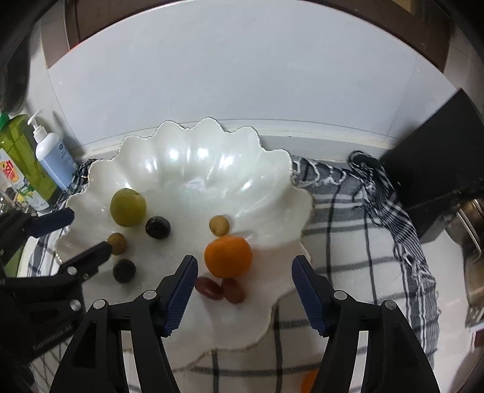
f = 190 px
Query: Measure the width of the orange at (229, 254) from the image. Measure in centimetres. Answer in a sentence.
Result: The width across the orange at (229, 254) works out to 4.3 cm.
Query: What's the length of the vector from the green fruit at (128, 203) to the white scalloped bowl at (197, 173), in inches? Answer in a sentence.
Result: The direct distance between the green fruit at (128, 203) and the white scalloped bowl at (197, 173) works out to 4.0 in.
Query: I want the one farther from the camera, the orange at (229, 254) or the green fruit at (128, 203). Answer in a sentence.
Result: Depth comparison of the orange at (229, 254) and the green fruit at (128, 203): the farther is the green fruit.
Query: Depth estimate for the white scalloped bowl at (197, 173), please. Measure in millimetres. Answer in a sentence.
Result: The range from the camera to the white scalloped bowl at (197, 173) is 247 mm.
